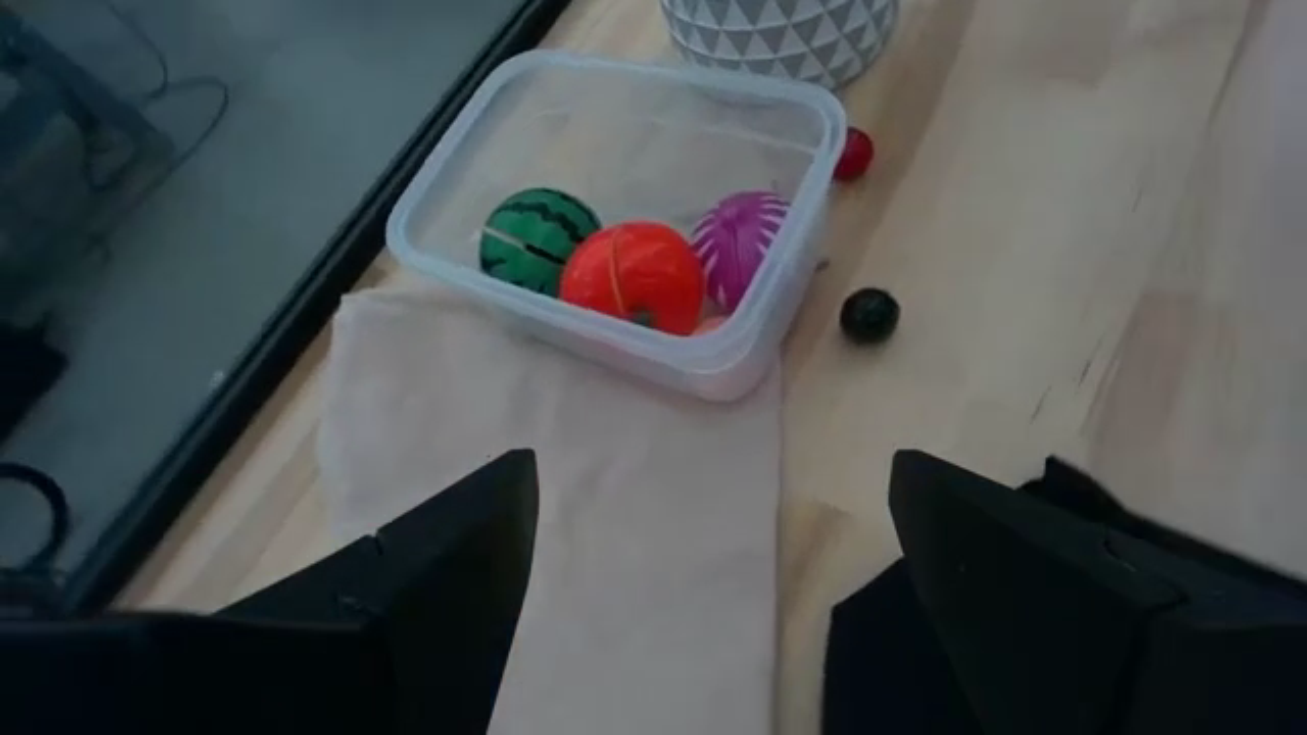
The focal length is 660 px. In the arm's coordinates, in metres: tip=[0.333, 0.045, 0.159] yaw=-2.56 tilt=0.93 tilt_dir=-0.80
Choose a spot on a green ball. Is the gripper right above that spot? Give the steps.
Green ball: at (542, 221)
Going straight down, the gripper lands at: (795, 654)
Error right in the picture: about -0.088 m
Error up in the picture: about 0.173 m
Picture right, in the arm's axes = (cos(yaw), sin(yaw)) = (cos(-2.56), sin(-2.56)) = (-0.836, -0.549)
Picture up, in the arm's axes = (-sin(yaw), cos(yaw)) = (0.549, -0.836)
Move = error right * picture right + error up * picture up = -0.088 * (-0.836, -0.549) + 0.173 * (0.549, -0.836) = (0.169, -0.096) m
New position = tip + move = (0.333, 0.045) + (0.169, -0.096) = (0.502, -0.051) m
Length of the move = sqrt(0.169^2 + (-0.096)^2) = 0.194 m
Lined up (within 0.02 m)? 0.194 >= 0.02, so no
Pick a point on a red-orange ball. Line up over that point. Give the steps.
Red-orange ball: at (634, 274)
Going straight down, the gripper lands at: (795, 654)
Error right in the picture: about -0.043 m
Error up in the picture: about 0.129 m
Picture right, in the arm's axes = (cos(yaw), sin(yaw)) = (cos(-2.56), sin(-2.56)) = (-0.836, -0.549)
Picture up, in the arm's axes = (-sin(yaw), cos(yaw)) = (0.549, -0.836)
Move = error right * picture right + error up * picture up = -0.043 * (-0.836, -0.549) + 0.129 * (0.549, -0.836) = (0.107, -0.084) m
New position = tip + move = (0.333, 0.045) + (0.107, -0.084) = (0.440, -0.039) m
Length of the move = sqrt(0.107^2 + (-0.084)^2) = 0.136 m
Lined up before moving (within 0.02 m)? 0.136 >= 0.02, so no
